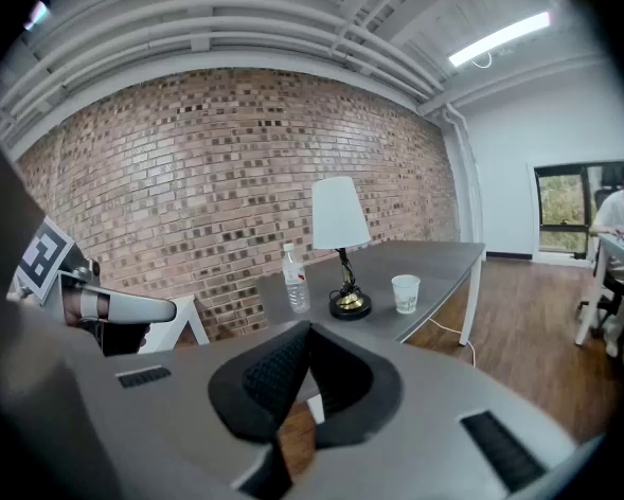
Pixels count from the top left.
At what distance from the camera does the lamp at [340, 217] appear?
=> Around 36.9 centimeters.
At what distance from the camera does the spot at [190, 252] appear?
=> Around 78.7 centimeters.
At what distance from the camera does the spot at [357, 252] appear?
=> Around 117.7 centimeters.
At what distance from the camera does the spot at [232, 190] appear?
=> Around 85.6 centimeters.
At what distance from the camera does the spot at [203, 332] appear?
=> Around 80.9 centimeters.
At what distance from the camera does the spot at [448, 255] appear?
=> Around 68.8 centimeters.
